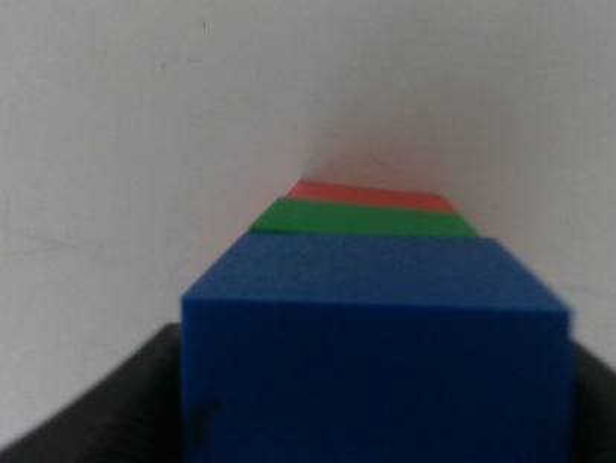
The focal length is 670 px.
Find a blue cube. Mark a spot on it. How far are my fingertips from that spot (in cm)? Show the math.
Where the fingertips would meet: pixel (353, 379), depth ≈ 11.9 cm
Blue cube: pixel (378, 344), depth ≈ 9.3 cm
Ahead = object depth - fingertip depth = 9.3 - 11.9 = -2.6 cm
Right of the fingertips ≈ 0.2 cm
Down from the fingertips ≈ -1.2 cm
Total distance = √(ahead² + right² + down²) = √((-2.6)² + 0.2² + (-1.2)²) = 2.9 cm
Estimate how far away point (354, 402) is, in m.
0.094
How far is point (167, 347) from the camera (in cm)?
10.6
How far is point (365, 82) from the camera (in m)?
0.226
